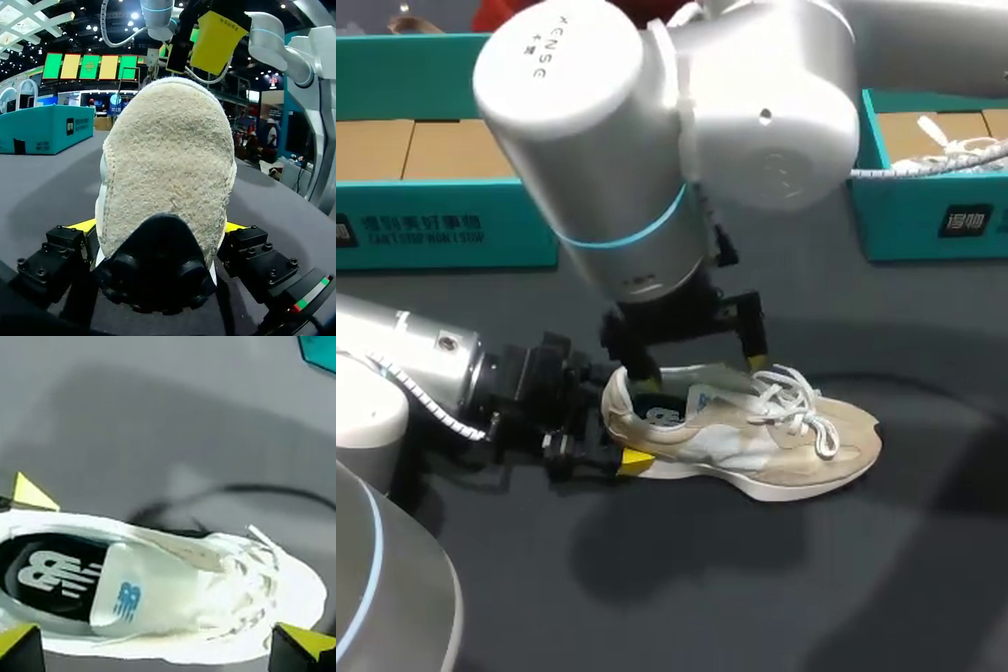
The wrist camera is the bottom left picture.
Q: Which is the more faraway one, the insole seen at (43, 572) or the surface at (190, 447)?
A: surface at (190, 447)
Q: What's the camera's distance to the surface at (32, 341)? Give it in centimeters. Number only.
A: 26.0
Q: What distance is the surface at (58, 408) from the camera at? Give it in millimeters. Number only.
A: 260
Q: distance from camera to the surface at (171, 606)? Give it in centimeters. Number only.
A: 17.7
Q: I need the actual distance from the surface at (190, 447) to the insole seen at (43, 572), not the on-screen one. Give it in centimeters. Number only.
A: 16.9
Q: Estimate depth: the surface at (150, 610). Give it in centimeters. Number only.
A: 17.4
